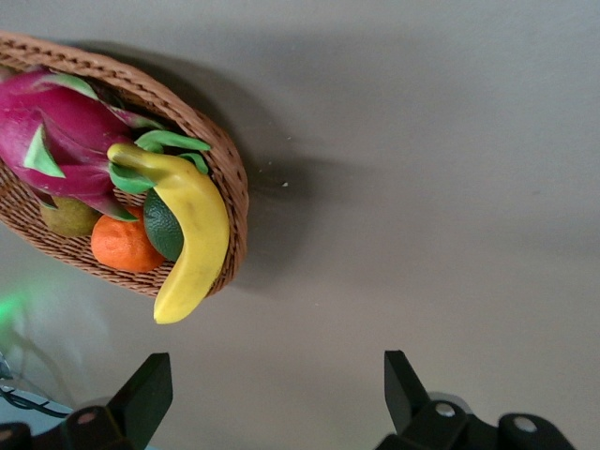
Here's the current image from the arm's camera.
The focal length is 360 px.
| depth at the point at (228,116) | 0.34 m |
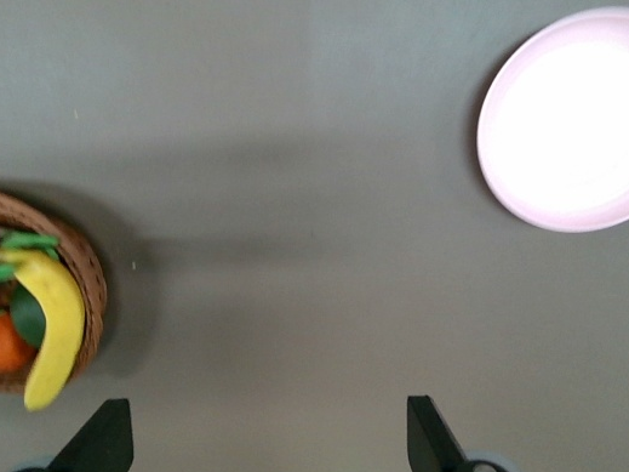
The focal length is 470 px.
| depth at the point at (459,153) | 0.47 m |
